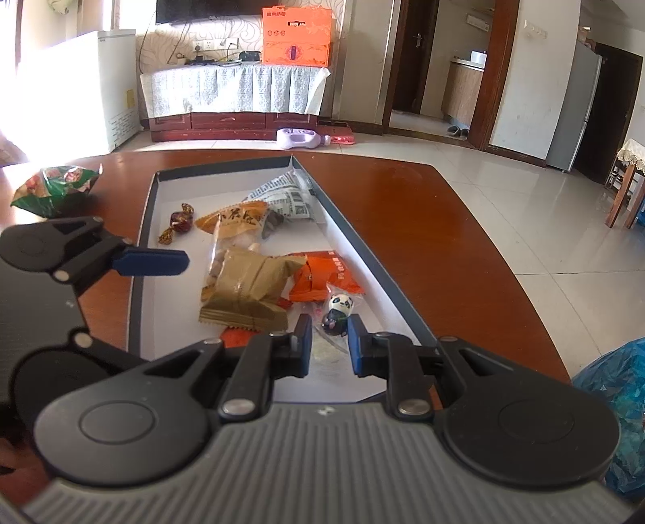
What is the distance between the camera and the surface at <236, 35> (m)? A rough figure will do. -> Roughly 1.69 meters.
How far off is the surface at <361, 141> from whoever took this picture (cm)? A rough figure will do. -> 199 centimeters.
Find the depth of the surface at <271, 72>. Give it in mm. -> Depth: 1519 millimeters.
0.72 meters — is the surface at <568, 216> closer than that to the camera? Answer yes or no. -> no
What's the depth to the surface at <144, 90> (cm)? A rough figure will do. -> Roughly 150 centimeters.
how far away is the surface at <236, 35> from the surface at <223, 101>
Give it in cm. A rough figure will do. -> It comes to 63 centimeters.
